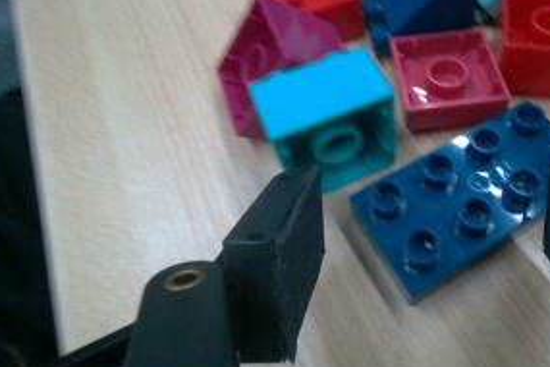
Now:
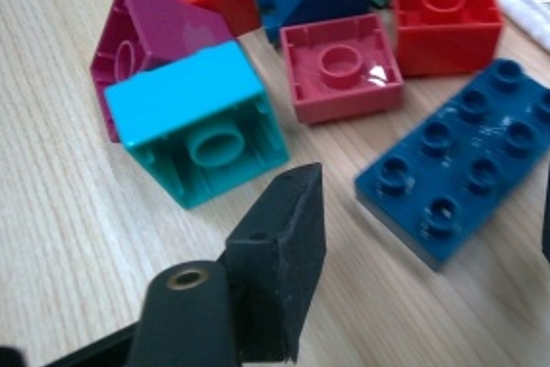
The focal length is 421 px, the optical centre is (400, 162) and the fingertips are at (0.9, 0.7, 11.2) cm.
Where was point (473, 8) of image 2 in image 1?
out of view
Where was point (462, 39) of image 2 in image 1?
out of view
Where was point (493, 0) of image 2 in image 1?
out of view
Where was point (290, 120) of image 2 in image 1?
[399, 126]
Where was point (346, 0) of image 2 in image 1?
[452, 16]
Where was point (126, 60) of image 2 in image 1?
[254, 62]
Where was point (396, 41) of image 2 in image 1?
[501, 57]
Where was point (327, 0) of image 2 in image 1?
[435, 15]
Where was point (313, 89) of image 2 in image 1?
[420, 98]
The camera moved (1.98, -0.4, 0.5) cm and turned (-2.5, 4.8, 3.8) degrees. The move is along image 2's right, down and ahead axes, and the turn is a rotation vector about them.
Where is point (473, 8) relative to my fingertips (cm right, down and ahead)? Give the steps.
Match in image 1: out of view, so can't triangulate
Estimated depth: about 13.4 cm
Right of the camera = (x - centre x) * depth / focal length = (473 - 400) * 13.4 / 421 = 2.3 cm
Down from the camera = (y - centre y) * depth / focal length = (8 - 162) * 13.4 / 421 = -4.9 cm
Offset = (right, down, depth) - fingertips = (2.3, -4.9, 13.4) - (0.9, 0.7, 11.2) = (1.4, -5.6, 2.2) cm
Would the fingertips close on that exact spot? no
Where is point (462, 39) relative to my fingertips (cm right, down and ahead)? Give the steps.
Match in image 1: out of view, so can't triangulate
Estimated depth: about 12.6 cm
Right of the camera = (x - centre x) * depth / focal length = (462 - 400) * 12.6 / 421 = 1.9 cm
Down from the camera = (y - centre y) * depth / focal length = (39 - 162) * 12.6 / 421 = -3.7 cm
Offset = (right, down, depth) - fingertips = (1.9, -3.7, 12.6) - (0.9, 0.7, 11.2) = (1.0, -4.4, 1.4) cm
Would the fingertips close on that exact spot? no
